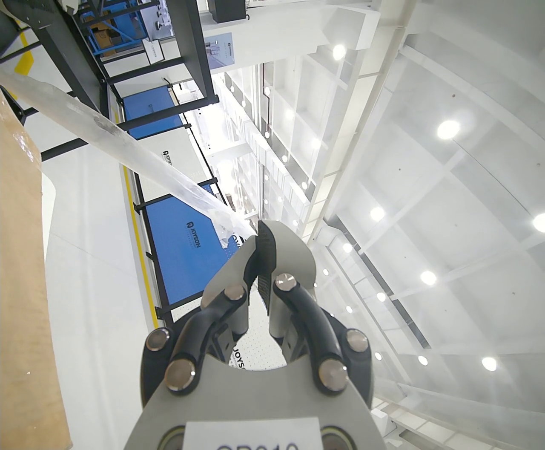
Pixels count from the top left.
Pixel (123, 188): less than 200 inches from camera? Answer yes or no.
yes
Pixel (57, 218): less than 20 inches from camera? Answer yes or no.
no
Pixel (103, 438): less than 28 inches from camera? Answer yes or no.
no
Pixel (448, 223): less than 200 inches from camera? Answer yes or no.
yes
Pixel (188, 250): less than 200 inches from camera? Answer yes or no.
yes
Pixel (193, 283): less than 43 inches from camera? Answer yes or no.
no
